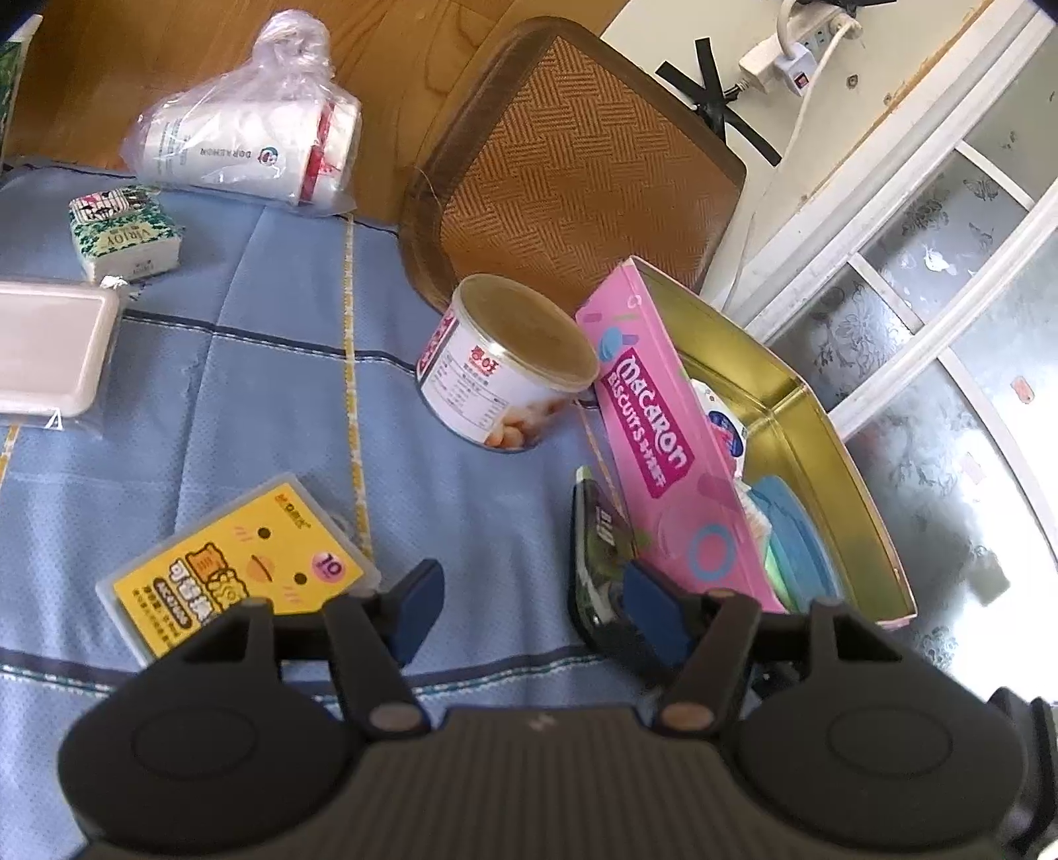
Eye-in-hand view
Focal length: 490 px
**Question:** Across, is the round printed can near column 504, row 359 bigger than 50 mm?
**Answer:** yes

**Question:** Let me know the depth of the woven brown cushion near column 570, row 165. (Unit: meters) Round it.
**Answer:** 0.39 m

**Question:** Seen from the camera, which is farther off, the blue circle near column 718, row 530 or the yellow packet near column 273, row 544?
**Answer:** the blue circle

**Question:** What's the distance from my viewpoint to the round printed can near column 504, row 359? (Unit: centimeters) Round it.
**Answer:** 21 cm

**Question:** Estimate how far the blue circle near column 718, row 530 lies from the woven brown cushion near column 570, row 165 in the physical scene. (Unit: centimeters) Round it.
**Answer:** 34 cm

